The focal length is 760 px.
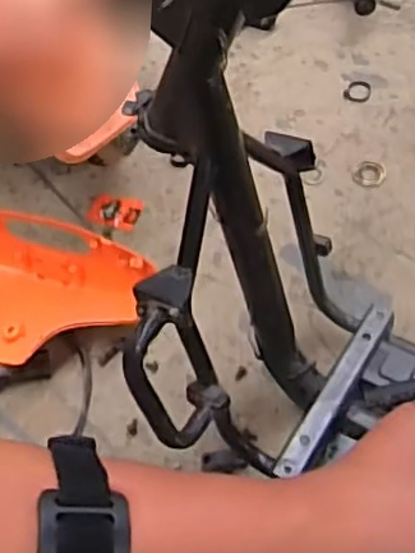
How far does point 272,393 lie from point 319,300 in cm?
12.2

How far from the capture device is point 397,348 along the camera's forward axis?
0.866 metres

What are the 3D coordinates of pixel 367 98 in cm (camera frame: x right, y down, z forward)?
(25.0, -27.6, 115.3)

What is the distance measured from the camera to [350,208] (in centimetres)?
104.0

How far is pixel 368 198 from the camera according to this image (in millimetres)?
1043

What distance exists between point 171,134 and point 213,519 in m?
0.384

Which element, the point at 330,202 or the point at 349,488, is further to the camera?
the point at 330,202

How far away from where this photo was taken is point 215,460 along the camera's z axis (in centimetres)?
86.3

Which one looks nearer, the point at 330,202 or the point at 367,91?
the point at 330,202

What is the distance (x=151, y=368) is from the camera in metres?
0.929

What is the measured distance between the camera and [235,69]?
3.953 ft

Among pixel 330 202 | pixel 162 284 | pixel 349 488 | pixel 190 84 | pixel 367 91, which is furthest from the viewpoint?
pixel 367 91

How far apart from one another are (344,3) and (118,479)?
3.640 feet

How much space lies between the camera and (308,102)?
1.165m

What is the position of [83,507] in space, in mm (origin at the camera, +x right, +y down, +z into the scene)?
(-48, 88, 309)

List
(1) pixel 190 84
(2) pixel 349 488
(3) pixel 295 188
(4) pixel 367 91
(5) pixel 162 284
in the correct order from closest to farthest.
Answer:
(2) pixel 349 488 < (1) pixel 190 84 < (5) pixel 162 284 < (3) pixel 295 188 < (4) pixel 367 91

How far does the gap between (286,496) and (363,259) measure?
2.292 ft

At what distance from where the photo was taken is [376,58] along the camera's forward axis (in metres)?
1.195

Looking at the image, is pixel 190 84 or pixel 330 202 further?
pixel 330 202

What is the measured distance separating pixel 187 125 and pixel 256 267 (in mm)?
169

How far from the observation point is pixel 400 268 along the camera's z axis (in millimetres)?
979

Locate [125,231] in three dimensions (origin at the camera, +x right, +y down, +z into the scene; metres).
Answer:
(-0.113, -0.063, 1.050)

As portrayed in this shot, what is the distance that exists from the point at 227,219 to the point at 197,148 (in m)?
0.085
